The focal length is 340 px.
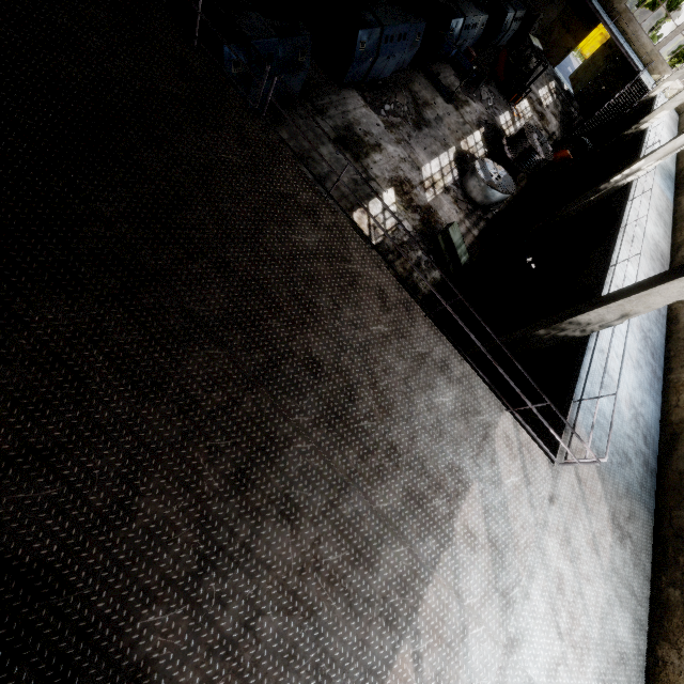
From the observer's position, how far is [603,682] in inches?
167

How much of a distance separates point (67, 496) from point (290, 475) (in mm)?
1669

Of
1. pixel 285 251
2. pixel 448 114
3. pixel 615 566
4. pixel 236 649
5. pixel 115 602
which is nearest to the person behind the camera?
pixel 115 602

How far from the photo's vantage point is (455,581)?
3.70 metres

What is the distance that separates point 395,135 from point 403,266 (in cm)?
619

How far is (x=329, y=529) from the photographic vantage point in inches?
127

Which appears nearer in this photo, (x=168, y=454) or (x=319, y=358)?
(x=168, y=454)

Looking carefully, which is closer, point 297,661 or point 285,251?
point 297,661

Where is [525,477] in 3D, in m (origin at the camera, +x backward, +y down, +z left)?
(-4.77, 1.88, -2.55)

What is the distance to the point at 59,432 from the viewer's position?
99.3 inches

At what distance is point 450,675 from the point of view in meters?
3.34

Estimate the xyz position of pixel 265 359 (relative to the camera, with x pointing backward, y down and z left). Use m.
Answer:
(-3.48, 0.18, 0.78)

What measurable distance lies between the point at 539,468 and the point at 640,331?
6100 millimetres

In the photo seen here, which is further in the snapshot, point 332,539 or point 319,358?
point 319,358

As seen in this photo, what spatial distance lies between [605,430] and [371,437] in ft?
16.6

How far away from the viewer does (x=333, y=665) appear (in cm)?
288

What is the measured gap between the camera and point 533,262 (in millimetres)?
15469

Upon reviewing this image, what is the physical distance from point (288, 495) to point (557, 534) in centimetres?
398

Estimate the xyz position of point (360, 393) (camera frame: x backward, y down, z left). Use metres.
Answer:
(-3.90, 0.59, -0.21)

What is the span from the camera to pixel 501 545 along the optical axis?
13.7 feet

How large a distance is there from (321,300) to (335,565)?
2.72 m

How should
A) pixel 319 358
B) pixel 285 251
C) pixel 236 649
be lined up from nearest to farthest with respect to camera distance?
pixel 236 649 → pixel 319 358 → pixel 285 251

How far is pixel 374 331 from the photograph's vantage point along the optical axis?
4.31 m
